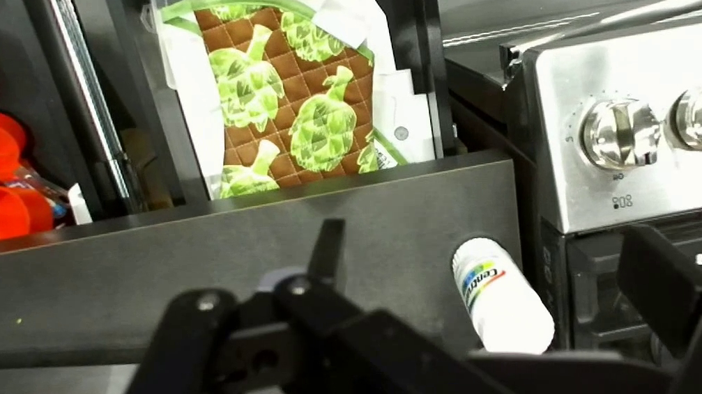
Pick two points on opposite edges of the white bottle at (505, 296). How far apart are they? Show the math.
Physical size ≈ 4.9 cm
Edges: (468, 315), (529, 285)
Size in pixels = √((529 - 468)² + (315 - 285)²) = 68 px
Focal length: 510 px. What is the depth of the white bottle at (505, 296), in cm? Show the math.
Distance = focal length × physical size / size in pixels = 510 × 4.9 / 68 = 36.8 cm
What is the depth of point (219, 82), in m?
0.453
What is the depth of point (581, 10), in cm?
118.1
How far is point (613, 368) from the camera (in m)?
0.094
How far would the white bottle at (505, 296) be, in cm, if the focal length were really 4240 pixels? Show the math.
Distance = focal length × physical size / size in pixels = 4240 × 4.9 / 68 = 305.5 cm
